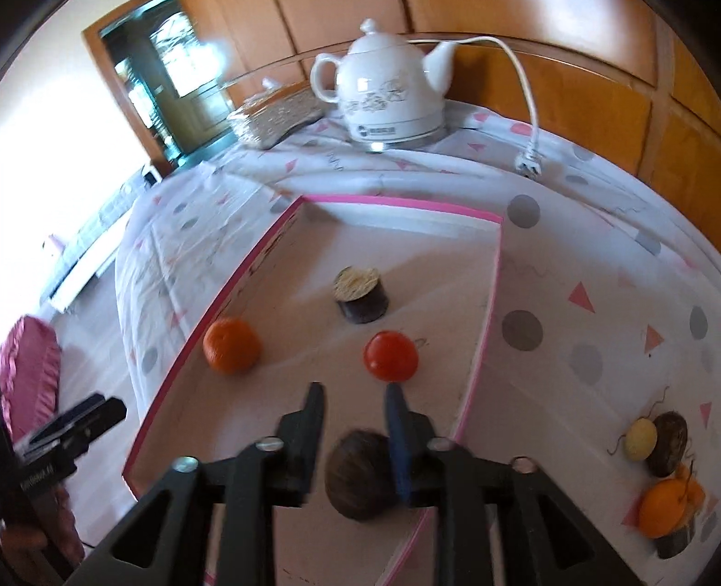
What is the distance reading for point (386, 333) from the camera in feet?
0.499

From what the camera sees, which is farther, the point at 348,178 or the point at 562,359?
the point at 348,178

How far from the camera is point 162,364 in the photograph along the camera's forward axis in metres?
0.213

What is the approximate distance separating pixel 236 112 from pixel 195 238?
1.041 feet

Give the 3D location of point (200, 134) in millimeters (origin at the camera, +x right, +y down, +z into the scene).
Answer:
(-2317, -2400, 3200)

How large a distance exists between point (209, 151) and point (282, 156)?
0.424 meters

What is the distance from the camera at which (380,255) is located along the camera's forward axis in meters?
0.226

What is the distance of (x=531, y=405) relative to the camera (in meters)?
0.136

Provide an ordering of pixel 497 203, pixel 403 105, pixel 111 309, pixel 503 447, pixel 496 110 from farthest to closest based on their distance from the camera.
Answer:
pixel 111 309 > pixel 496 110 > pixel 403 105 > pixel 497 203 > pixel 503 447

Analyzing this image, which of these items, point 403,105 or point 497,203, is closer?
point 497,203

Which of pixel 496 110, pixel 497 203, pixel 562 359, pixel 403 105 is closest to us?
pixel 562 359

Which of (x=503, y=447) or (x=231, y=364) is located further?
(x=231, y=364)

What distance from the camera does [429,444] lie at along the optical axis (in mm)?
74

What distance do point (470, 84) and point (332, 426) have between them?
47.7cm

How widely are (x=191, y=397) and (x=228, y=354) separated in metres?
0.063

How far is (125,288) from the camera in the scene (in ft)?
1.127

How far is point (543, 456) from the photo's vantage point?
116 millimetres

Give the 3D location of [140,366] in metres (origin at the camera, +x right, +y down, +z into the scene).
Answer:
(-0.233, 0.073, 0.224)

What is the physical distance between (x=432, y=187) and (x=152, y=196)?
24.21 inches

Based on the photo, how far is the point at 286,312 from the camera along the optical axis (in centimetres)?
21.3

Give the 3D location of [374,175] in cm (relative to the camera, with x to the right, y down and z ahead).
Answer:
(1.5, -12.8, 28.7)

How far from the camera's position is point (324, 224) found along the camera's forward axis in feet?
0.880

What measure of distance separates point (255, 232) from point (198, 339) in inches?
6.12
